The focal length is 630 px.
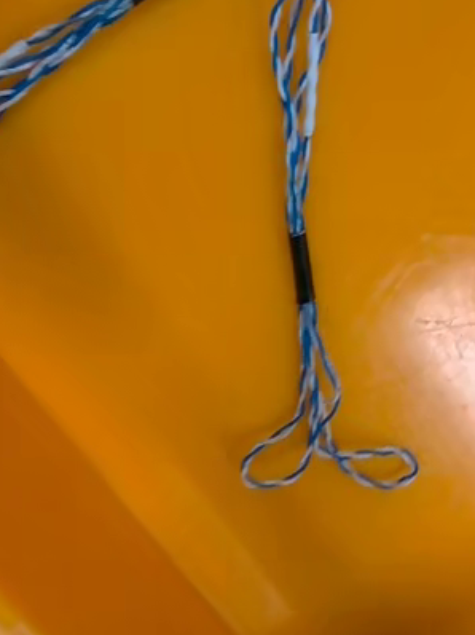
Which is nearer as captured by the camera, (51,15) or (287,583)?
(51,15)

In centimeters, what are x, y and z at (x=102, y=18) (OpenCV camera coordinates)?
(-3.2, -7.1, 15.1)

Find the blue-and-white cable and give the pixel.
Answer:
(302, 163)

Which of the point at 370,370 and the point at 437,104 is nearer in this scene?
the point at 437,104

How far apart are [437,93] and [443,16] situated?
17mm

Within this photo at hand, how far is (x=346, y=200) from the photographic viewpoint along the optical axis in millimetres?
172

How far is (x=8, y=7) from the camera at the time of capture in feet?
0.50

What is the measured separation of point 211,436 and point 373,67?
0.364 feet

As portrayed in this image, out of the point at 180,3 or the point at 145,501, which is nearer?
the point at 180,3

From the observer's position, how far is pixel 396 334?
18.5 cm

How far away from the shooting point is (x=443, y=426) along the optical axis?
0.20 metres

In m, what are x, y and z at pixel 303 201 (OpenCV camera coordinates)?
(0.017, -0.030, 0.171)

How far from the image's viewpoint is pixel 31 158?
0.16m

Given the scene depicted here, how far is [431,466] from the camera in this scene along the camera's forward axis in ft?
0.66

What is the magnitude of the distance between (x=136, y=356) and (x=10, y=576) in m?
0.07

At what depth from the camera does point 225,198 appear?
0.17 m

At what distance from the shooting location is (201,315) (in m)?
0.18

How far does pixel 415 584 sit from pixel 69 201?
17.0cm
